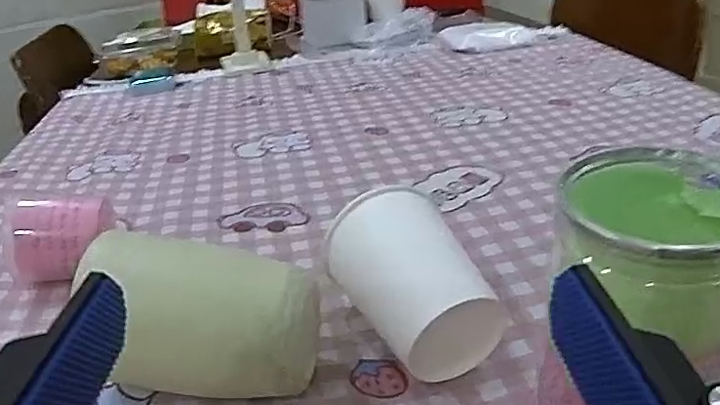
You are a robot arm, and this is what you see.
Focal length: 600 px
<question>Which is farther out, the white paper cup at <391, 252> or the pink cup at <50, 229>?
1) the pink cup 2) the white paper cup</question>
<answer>1</answer>
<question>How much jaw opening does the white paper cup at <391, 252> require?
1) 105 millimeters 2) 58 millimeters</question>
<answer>2</answer>
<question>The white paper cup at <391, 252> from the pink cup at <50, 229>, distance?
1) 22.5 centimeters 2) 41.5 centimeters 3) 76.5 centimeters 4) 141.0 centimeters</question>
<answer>1</answer>
